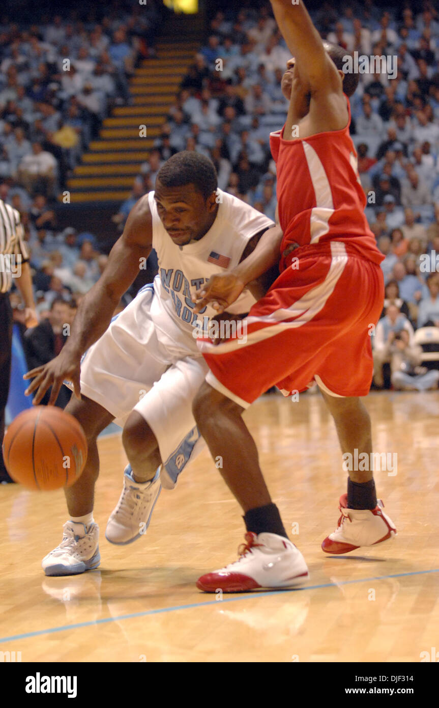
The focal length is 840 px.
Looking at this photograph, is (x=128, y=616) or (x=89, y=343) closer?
(x=128, y=616)

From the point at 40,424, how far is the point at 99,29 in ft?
46.0

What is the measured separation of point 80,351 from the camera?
3.04 m

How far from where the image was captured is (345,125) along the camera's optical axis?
9.69 feet

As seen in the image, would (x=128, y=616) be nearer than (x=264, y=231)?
Yes

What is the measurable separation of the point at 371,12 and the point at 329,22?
858 millimetres

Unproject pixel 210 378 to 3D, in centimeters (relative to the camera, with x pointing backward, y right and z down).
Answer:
(-286, -3, 8)

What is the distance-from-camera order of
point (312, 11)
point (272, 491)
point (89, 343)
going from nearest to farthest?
point (89, 343) → point (272, 491) → point (312, 11)

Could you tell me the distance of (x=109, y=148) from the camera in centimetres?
1435

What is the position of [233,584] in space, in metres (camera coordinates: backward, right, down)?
(-2.80, 0.05, 0.76)

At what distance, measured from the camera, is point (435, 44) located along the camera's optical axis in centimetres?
1391

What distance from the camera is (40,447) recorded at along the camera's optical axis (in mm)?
2902

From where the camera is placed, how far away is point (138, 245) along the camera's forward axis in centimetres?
325

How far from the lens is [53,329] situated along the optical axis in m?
7.97

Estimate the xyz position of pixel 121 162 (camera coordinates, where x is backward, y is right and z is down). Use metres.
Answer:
(-14.07, -1.64, -3.18)

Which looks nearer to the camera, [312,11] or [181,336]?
[181,336]

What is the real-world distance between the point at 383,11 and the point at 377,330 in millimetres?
7316

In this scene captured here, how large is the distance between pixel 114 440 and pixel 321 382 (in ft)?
14.5

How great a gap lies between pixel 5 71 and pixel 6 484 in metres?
11.2

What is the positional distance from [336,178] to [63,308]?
19.9ft

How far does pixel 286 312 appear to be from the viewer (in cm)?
281

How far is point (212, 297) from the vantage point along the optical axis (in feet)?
9.13

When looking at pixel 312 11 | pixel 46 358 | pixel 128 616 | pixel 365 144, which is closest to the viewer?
pixel 128 616
